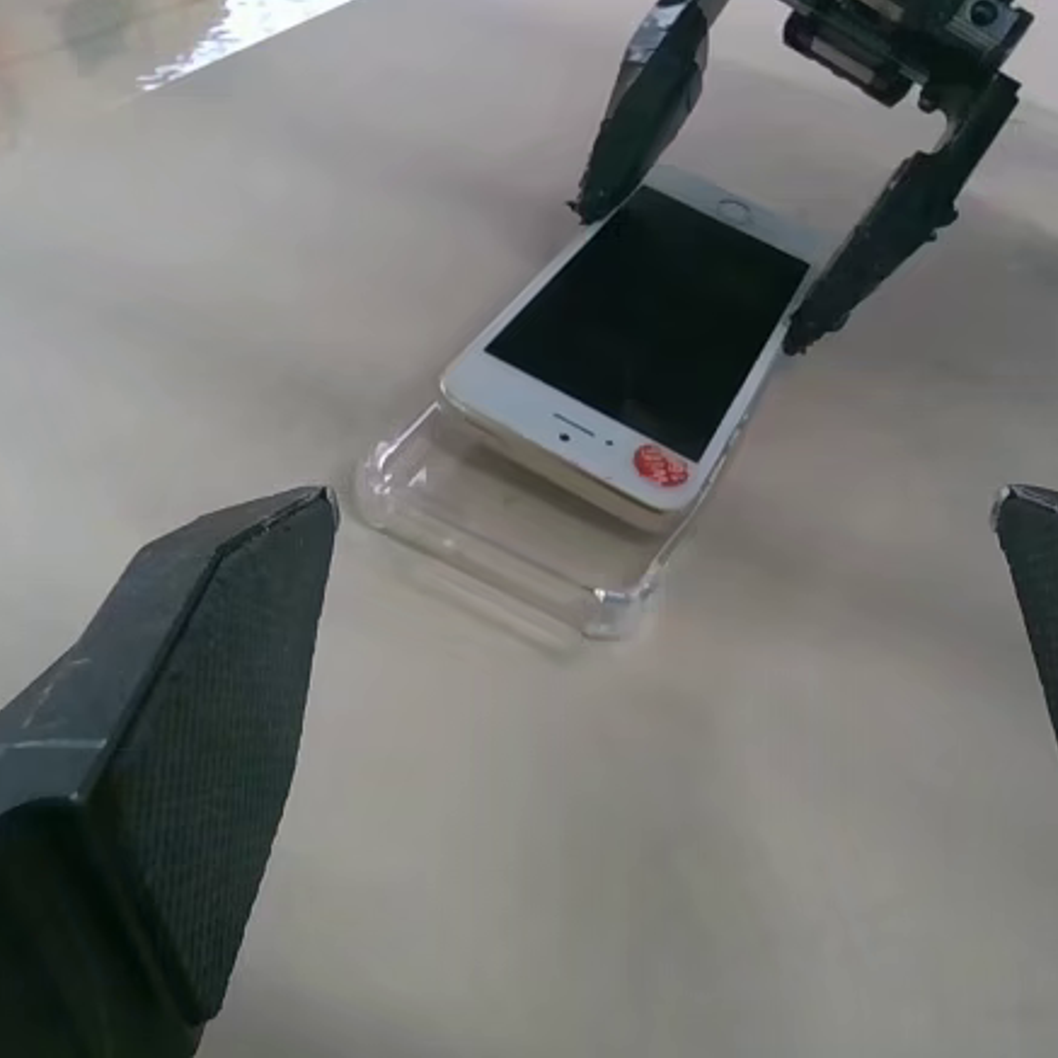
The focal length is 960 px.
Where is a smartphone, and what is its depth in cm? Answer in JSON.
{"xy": [616, 378], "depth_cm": 19.5}
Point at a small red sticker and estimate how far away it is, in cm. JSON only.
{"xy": [659, 466], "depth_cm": 17.9}
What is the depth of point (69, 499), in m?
0.153
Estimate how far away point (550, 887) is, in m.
0.126
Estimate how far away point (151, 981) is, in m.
0.064
